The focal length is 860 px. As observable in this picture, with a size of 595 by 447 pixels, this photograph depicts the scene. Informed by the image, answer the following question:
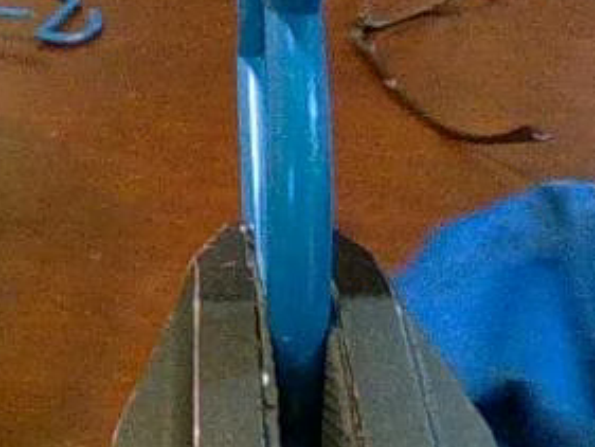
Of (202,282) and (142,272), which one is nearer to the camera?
(202,282)

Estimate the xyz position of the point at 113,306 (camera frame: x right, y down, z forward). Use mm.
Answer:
(-75, 33, 344)

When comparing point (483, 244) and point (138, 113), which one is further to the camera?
point (138, 113)

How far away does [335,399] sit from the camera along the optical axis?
8.0cm

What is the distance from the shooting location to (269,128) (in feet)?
0.263

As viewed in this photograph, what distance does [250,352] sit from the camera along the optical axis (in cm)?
8.2

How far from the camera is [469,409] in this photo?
0.265 feet

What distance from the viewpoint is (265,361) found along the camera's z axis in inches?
3.18

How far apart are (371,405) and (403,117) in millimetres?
336

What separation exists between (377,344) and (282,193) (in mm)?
17

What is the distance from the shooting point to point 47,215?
0.390 metres

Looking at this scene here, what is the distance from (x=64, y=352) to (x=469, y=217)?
158 millimetres

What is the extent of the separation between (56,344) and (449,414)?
0.912 ft

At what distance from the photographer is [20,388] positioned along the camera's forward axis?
0.320 m

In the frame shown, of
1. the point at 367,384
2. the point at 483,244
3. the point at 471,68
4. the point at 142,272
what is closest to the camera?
the point at 367,384

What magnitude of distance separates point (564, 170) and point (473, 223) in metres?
0.084

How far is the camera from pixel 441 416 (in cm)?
8.0

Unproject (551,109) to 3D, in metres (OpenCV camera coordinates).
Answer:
(0.111, -0.051, 0.394)

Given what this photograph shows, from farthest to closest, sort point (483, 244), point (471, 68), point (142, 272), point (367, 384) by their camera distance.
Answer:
point (471, 68) → point (142, 272) → point (483, 244) → point (367, 384)

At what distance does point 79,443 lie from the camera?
0.301 meters

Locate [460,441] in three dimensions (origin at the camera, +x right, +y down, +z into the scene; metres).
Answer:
(0.013, 0.018, 0.077)

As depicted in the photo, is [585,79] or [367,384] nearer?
[367,384]

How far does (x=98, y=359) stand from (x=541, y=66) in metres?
0.245
